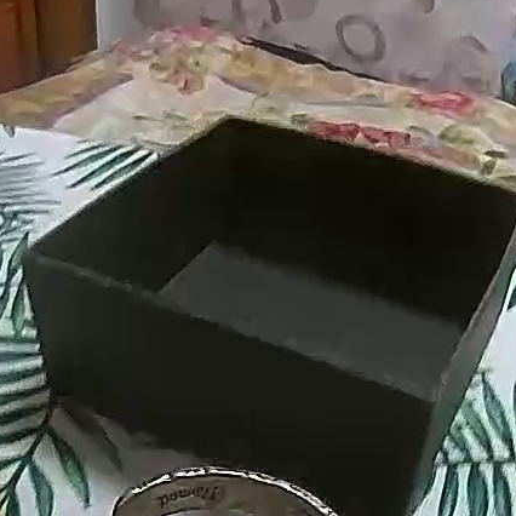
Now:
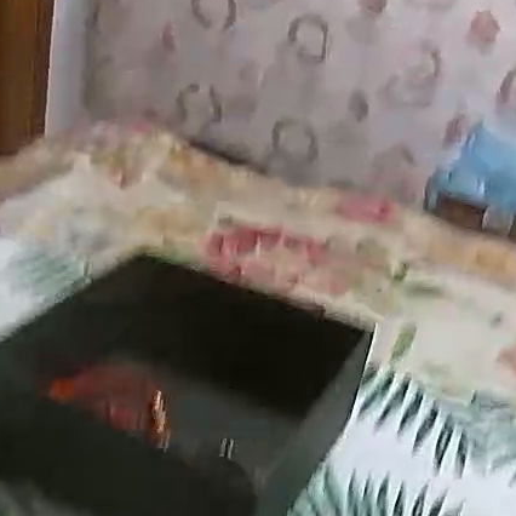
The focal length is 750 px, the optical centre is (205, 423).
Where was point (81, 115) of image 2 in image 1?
[134, 27]
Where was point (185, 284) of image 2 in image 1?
[291, 155]
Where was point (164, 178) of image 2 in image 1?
[229, 80]
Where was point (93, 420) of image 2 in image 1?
[204, 329]
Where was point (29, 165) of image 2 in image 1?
[83, 77]
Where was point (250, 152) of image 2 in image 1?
[314, 50]
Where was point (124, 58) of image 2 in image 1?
out of view
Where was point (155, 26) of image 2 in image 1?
out of view
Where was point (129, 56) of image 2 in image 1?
out of view
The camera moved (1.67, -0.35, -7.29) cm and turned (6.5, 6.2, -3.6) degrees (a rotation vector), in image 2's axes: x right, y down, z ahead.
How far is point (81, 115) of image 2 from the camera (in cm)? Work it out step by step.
Match in image 1: (134, 27)
Lens distortion: too large to triangulate
Estimated depth ≈ 238.2 cm
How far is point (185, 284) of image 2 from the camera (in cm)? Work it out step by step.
Match in image 1: (291, 155)
Lens distortion: too large to triangulate
Estimated depth ≈ 36.9 cm
